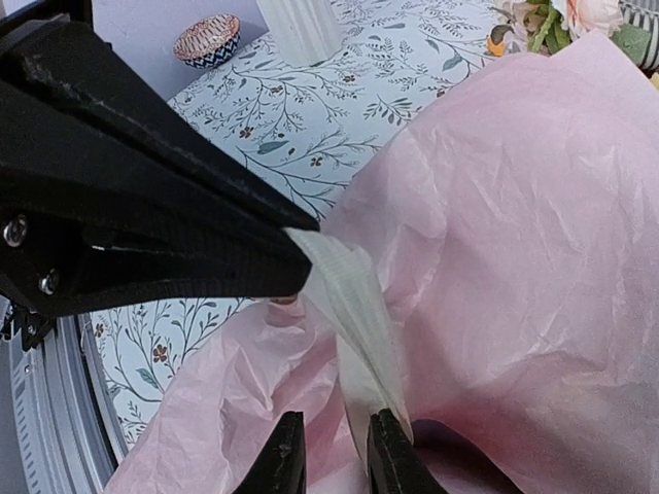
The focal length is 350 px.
lateral correction for the white ribbed vase at (305,30): Left: 30 millimeters
the white ribbed vase at (305,30) approach depth from the gripper tips: 364 millimeters
